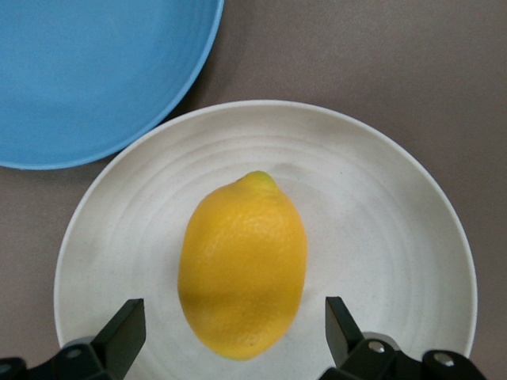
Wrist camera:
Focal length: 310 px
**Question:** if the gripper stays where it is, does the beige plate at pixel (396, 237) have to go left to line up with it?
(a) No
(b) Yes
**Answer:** b

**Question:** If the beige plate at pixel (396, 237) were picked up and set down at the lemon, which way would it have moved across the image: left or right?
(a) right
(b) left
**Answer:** b

